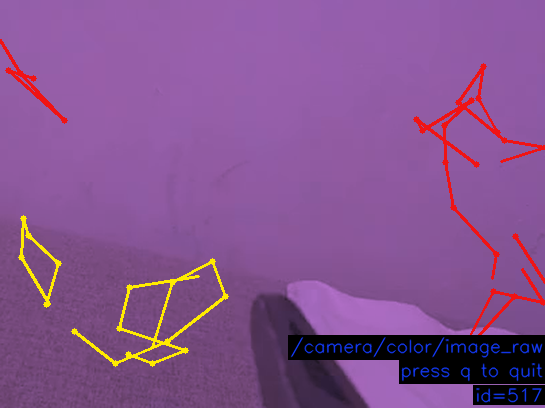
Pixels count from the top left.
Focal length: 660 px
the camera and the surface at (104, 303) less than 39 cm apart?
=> yes
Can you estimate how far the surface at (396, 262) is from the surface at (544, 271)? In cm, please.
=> Estimated: 10.8 cm.
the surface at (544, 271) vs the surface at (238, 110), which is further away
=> The surface at (544, 271), by depth.
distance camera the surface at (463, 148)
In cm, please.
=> Around 46.4 cm.
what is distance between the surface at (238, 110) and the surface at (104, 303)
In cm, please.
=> Around 19.2 cm.
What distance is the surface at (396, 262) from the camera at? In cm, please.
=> Looks like 50.9 cm.
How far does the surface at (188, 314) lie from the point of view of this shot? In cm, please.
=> The camera is 29.1 cm from the surface at (188, 314).
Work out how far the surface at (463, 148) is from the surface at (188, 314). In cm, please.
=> The distance is about 25.0 cm.
